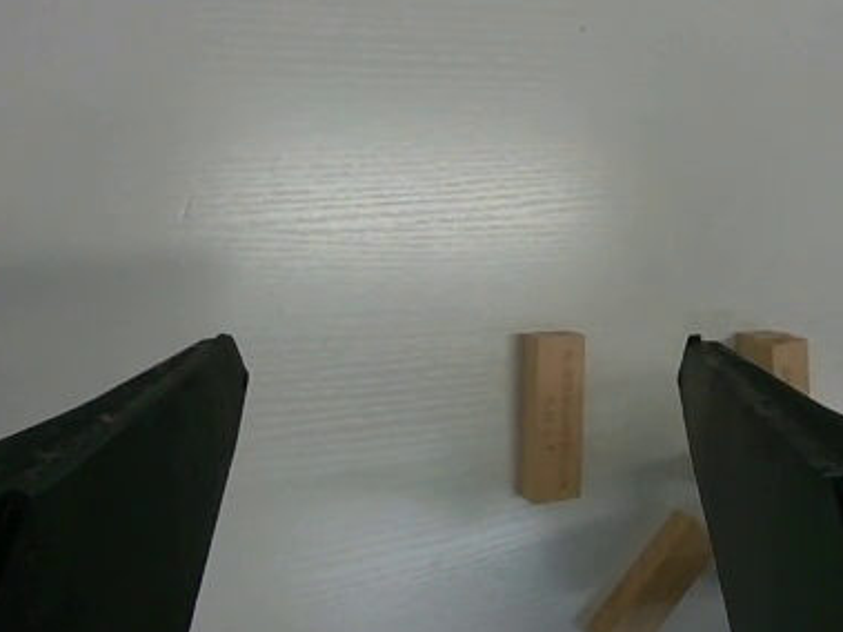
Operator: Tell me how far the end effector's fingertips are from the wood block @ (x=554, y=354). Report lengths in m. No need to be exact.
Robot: 0.24
